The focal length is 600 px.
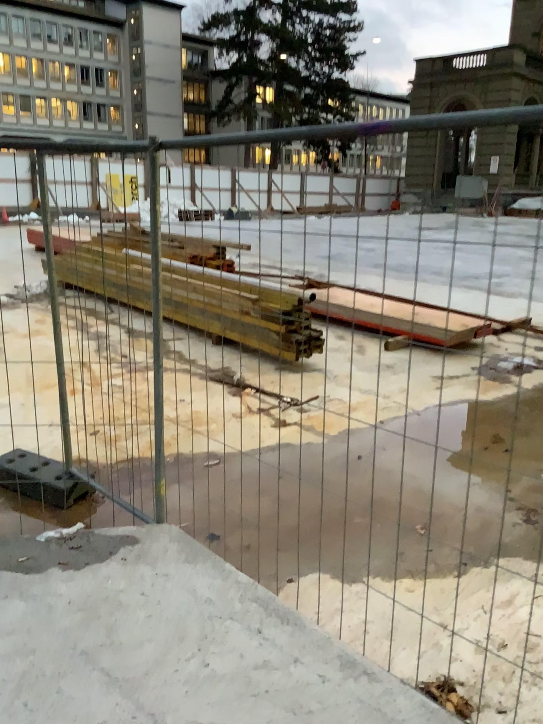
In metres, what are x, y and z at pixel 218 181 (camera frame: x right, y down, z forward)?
(-0.19, -0.64, 2.20)

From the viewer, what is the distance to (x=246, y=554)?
2.88 metres

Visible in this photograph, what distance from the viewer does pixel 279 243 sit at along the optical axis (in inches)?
80.1

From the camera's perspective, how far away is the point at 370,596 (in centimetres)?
263

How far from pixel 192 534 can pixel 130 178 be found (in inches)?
72.9

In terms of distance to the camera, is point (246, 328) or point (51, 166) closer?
point (246, 328)

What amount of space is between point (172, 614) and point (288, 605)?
2.10ft

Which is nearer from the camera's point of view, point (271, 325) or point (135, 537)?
point (271, 325)

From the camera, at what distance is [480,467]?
12.8 feet

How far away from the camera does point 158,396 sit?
2631mm

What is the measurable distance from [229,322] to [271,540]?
1229 mm

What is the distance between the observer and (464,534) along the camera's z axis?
3.05 meters

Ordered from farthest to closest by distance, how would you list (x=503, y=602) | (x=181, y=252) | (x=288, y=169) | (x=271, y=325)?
(x=503, y=602), (x=181, y=252), (x=271, y=325), (x=288, y=169)

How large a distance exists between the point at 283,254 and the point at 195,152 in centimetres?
58

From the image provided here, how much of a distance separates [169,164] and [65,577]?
1700 millimetres

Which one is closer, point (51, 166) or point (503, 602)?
point (503, 602)

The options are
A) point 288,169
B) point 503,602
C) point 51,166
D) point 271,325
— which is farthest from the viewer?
point 51,166

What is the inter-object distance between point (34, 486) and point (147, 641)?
1.51 metres

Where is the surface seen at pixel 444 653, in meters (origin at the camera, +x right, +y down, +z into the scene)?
(0.69, 1.18, 2.37)

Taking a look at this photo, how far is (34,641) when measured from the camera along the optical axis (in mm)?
2055

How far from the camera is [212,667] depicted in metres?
1.93

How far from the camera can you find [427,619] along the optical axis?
2504 millimetres

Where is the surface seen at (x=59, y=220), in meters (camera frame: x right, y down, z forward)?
(-1.07, -0.68, 3.04)
